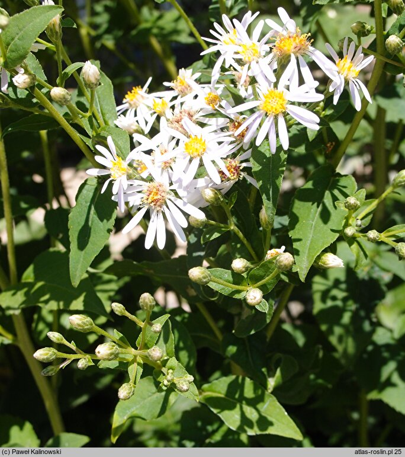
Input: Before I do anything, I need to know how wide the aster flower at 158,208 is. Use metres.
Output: 0.026 m
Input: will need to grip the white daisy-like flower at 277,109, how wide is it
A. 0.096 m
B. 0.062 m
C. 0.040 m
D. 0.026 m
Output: D
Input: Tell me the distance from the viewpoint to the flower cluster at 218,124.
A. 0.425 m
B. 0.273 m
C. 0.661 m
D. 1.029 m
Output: B
